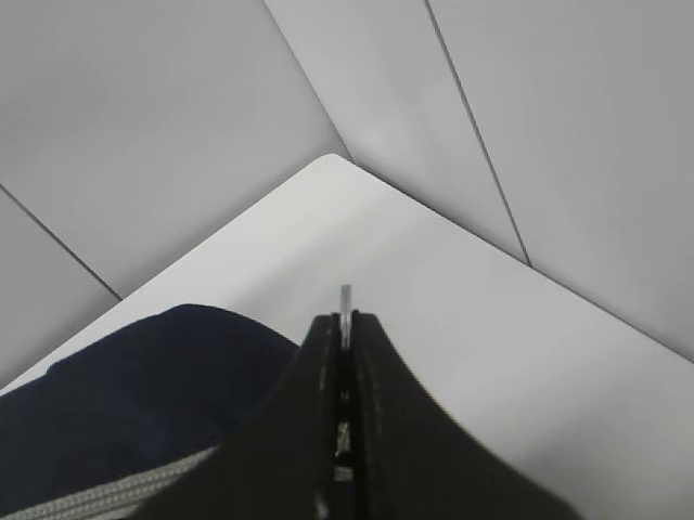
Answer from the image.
<question>Distance from camera to pixel (x=500, y=313) minus distance to pixel (x=607, y=185): what is it? Tell me briefly.</question>
<answer>Behind pixel (x=607, y=185), at a greater camera distance, sits pixel (x=500, y=313), by 11.9 cm.</answer>
<question>Which is the more distant of pixel (x=432, y=287) and pixel (x=203, y=41)? Tell me briefly.</question>
<answer>Out of pixel (x=432, y=287) and pixel (x=203, y=41), the one further from the camera is pixel (x=203, y=41).</answer>
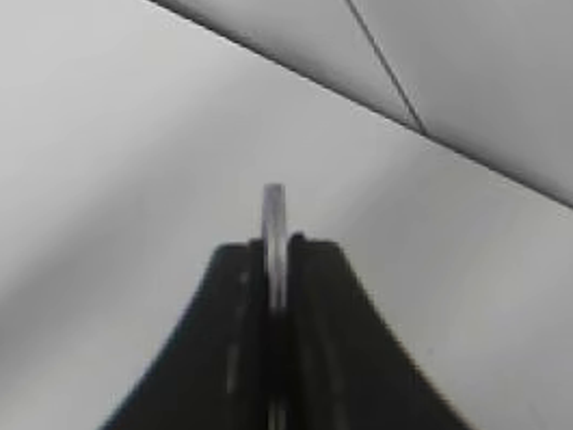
<question>Which is the more distant of pixel (x=254, y=264) and pixel (x=541, y=336)? Tell me briefly.</question>
<answer>Out of pixel (x=254, y=264) and pixel (x=541, y=336), the one further from the camera is pixel (x=541, y=336).</answer>
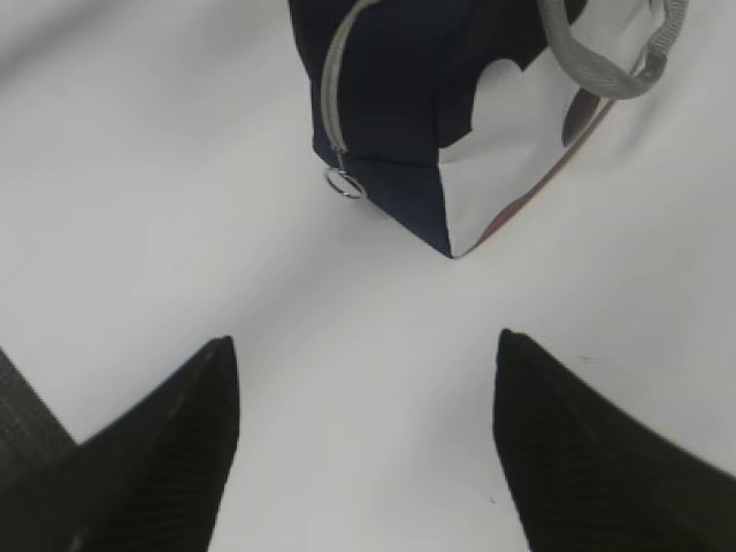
<question>Which is the more distant of pixel (x=240, y=277) and pixel (x=217, y=81)? Tell me briefly.</question>
<answer>Out of pixel (x=240, y=277) and pixel (x=217, y=81), the one further from the camera is pixel (x=217, y=81).</answer>
